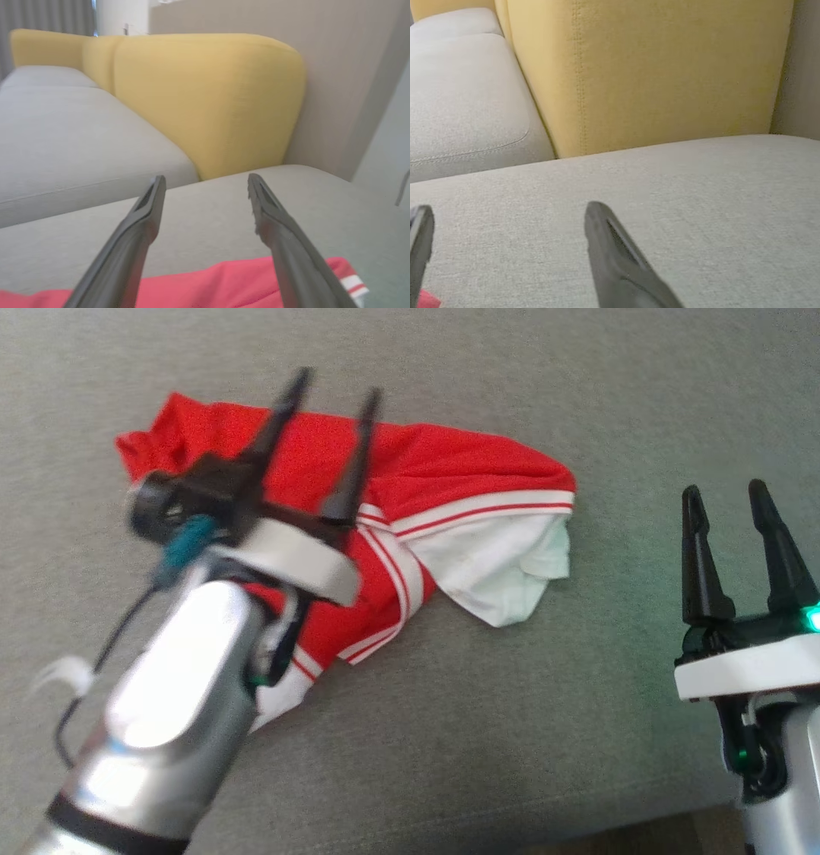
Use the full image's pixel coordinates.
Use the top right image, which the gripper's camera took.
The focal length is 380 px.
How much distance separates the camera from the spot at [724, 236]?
0.304 metres.

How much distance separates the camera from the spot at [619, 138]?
0.561 metres.

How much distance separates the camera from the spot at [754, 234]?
0.308 metres.

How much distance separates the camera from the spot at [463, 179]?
0.394 metres.

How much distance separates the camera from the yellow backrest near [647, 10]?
0.494 metres.

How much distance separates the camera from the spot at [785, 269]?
0.276 metres.

